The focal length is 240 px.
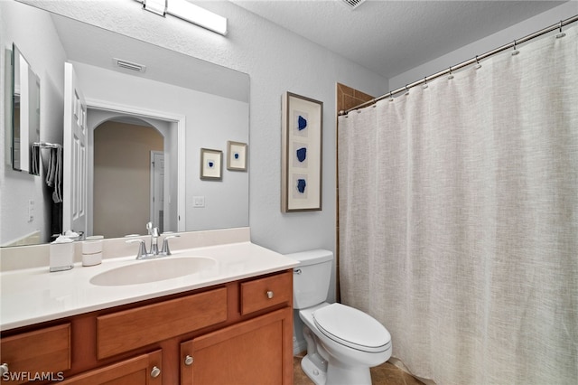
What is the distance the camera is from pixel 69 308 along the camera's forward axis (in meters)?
0.69

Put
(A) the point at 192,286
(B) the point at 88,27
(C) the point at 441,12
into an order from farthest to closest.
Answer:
1. (C) the point at 441,12
2. (B) the point at 88,27
3. (A) the point at 192,286

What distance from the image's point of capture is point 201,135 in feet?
4.75

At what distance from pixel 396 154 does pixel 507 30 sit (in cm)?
124

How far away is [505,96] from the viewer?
3.93ft

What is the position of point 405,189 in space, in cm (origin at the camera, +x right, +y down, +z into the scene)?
(78, -2, 163)

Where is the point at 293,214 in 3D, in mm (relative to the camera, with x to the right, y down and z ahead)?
(38, 167, 1838)

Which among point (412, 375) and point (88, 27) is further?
point (412, 375)

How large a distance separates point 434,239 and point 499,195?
40 centimetres

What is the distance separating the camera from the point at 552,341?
1066 millimetres

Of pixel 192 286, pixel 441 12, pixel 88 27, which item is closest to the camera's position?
pixel 192 286

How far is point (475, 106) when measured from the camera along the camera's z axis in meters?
1.32

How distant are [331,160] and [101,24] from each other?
165 centimetres

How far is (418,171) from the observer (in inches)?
61.1

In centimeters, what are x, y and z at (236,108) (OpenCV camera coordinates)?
(-34, -53, 155)

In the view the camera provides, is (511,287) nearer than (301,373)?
Yes

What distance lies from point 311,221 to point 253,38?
4.48 feet

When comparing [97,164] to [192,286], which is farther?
[97,164]

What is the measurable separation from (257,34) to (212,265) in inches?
59.0

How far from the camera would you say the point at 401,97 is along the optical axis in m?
1.64

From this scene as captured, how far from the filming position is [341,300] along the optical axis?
2.06m

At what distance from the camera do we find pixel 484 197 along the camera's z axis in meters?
1.27

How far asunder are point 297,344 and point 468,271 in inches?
49.9
